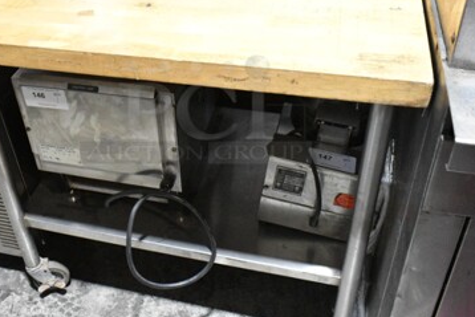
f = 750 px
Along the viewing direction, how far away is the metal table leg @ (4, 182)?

It's 2.21 m away.

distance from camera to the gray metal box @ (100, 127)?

Somewhere near 2.13 m.

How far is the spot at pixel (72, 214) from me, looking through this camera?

That's 2.35 m.

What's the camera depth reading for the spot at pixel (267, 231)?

That's 2.27 m.

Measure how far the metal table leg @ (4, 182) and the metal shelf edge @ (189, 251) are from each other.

0.58 m or so.

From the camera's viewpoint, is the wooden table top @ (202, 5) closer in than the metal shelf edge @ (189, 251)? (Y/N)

Y

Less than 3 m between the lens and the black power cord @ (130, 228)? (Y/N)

Y

